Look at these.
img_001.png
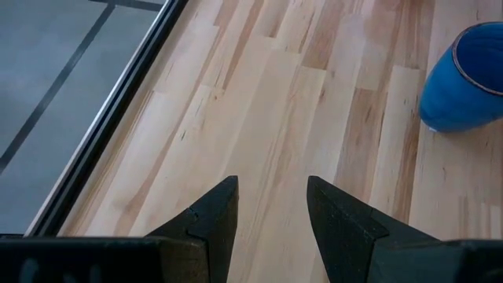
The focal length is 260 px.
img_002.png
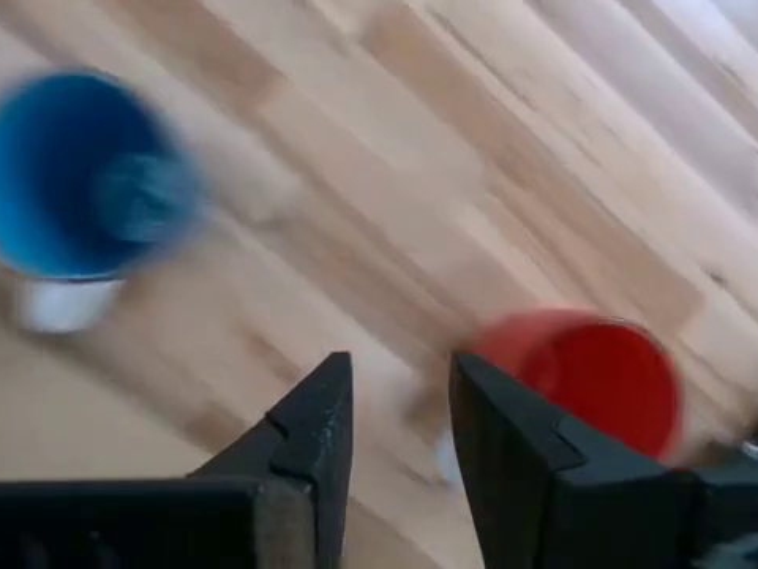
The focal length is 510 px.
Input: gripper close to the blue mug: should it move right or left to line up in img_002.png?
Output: left
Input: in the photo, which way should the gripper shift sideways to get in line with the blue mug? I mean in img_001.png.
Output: right
